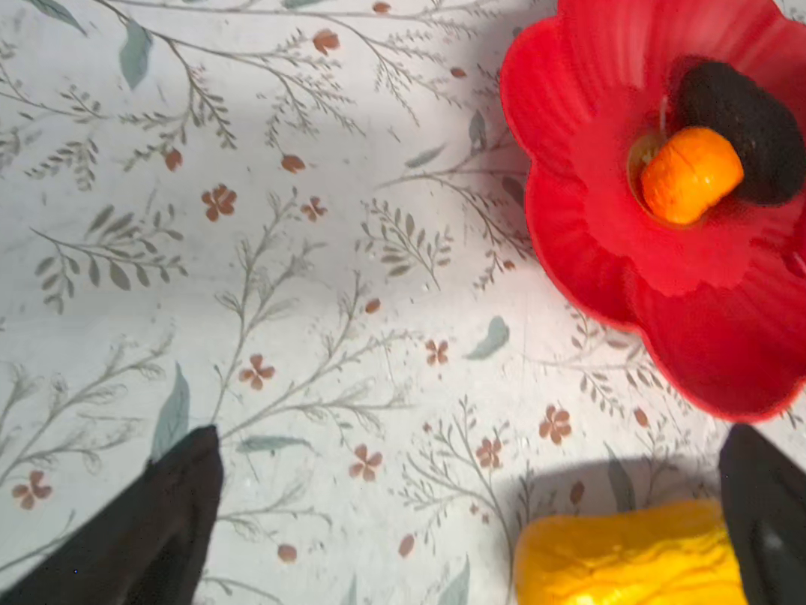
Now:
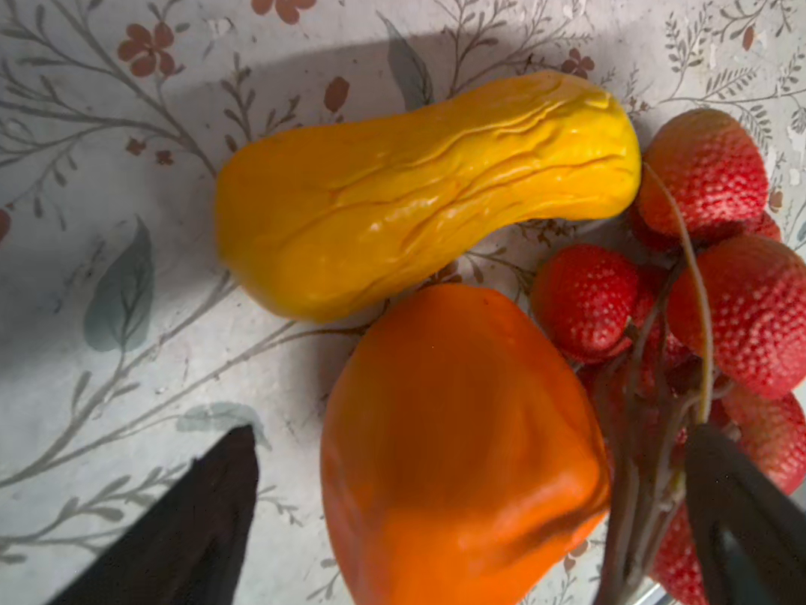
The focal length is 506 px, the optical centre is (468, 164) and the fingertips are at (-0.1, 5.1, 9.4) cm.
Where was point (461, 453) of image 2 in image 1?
out of view
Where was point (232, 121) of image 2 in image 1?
[521, 502]
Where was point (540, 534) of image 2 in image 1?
out of view
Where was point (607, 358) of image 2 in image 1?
out of view
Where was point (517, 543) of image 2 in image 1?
out of view
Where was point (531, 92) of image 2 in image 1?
[705, 519]
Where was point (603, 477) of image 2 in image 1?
out of view
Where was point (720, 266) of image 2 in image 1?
out of view
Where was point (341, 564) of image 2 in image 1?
out of view
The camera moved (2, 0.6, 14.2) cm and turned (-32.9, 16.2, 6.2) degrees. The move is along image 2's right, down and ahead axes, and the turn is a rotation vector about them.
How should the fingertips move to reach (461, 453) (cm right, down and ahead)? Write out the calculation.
Match in image 1: out of view, so can't triangulate
Estimated depth ~ 10.6 cm
Right of the camera ~ -0.2 cm
Down from the camera ~ 5.7 cm
Offset = (right, down, depth) - fingertips = (-0.2, 5.7, 10.6) - (-0.1, 5.1, 9.4) = (-0.1, 0.6, 1.2) cm
Between the fingers? maybe
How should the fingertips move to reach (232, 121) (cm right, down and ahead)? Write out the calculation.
Match in image 1: (521, 502)
Lens distortion: small
Corrected for the turn = (521, 502) rotated by (32.9, -16.2, -6.2) degrees = (392, 172)
Parallax in x = 392 - 232 = 160 px
Pixels from centre = 392 - 468 = -76 px
Depth = (focal length * move right - pixels from centre * move ahead) / parallax = (506 * 2 - (-76) * 14.2) / 160 = (1012 - (-1079.2)) / 160 = 2091.2 / 160 = 13.1 cm
Right of the camera = (x - centre x) * depth / focal length = (232 - 468) * 13.1 / 506 = -6.1 cm
Down from the camera = (y - centre y) * depth / focal length = (121 - 164) * 13.1 / 506 = -1.1 cm
Offset = (right, down, depth) - fingertips = (-6.1, -1.1, 13.1) - (-0.1, 5.1, 9.4) = (-6.0, -6.2, 3.7) cm
Between the fingers? no
